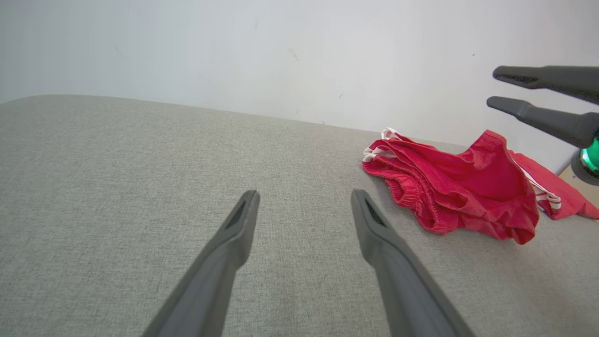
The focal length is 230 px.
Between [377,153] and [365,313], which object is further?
[377,153]

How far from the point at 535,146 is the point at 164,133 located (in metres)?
1.367

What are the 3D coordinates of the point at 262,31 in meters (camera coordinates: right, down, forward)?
(-0.084, -0.315, 0.551)

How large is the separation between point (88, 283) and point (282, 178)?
0.557 ft

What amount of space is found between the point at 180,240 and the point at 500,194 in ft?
1.003

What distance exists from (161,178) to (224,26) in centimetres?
46.4

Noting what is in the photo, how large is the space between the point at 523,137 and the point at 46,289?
1.341 metres

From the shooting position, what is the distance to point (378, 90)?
690mm

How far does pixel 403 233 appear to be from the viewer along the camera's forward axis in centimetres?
22.1

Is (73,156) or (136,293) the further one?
(73,156)

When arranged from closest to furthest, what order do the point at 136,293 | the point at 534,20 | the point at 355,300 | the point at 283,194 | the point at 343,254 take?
the point at 136,293 → the point at 355,300 → the point at 343,254 → the point at 283,194 → the point at 534,20

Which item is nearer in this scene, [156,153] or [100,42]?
[156,153]

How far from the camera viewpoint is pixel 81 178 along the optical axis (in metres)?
0.196

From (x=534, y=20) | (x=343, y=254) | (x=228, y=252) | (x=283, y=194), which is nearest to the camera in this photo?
(x=228, y=252)

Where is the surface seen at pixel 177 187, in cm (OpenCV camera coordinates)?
(-10.9, 2.5, 20.8)

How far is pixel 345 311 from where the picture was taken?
0.155 meters

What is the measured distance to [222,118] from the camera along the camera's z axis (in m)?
0.365

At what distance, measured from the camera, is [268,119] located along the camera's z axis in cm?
39.6

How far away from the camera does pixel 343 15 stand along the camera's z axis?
0.560 meters

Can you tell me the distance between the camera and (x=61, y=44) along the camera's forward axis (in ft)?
1.630

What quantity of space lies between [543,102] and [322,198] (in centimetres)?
107.8

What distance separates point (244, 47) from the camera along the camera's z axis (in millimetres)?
565

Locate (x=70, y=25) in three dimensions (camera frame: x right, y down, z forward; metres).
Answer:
(-0.507, -0.303, 0.481)
